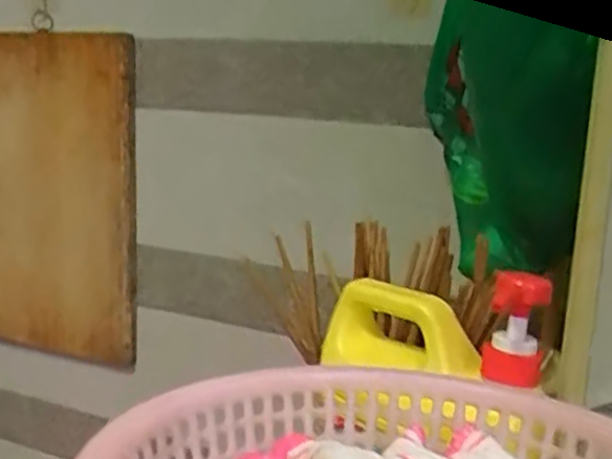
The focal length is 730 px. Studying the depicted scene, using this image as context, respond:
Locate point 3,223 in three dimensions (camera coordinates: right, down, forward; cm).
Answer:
(-49.1, -0.9, 117.7)

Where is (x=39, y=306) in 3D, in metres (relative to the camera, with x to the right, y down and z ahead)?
(-0.428, 0.123, 1.163)

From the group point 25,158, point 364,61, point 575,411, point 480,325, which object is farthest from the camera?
point 25,158

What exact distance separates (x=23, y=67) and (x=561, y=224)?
864mm

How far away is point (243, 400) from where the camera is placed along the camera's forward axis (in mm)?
311

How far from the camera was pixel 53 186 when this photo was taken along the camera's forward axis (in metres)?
1.121

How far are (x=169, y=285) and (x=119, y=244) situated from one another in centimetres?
10.7

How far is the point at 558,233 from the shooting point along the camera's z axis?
0.607 metres

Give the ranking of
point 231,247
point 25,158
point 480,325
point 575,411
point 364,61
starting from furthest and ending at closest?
point 25,158, point 231,247, point 364,61, point 480,325, point 575,411

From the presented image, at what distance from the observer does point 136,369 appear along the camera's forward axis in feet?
3.728

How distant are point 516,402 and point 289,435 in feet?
0.320

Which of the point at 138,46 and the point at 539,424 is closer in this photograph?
the point at 539,424

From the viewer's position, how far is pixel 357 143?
870 mm

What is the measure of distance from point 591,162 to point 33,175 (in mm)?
866

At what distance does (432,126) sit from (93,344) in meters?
0.650

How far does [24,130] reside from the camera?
1132mm

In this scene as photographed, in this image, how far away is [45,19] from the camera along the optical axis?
1083 millimetres

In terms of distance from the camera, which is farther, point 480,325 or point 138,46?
point 138,46

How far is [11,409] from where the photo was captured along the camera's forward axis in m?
1.292

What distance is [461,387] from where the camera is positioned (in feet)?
1.053

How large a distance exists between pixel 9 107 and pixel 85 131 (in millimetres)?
164

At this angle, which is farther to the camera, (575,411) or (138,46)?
(138,46)

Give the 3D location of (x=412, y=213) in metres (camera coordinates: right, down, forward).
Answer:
(0.117, -0.018, 0.802)
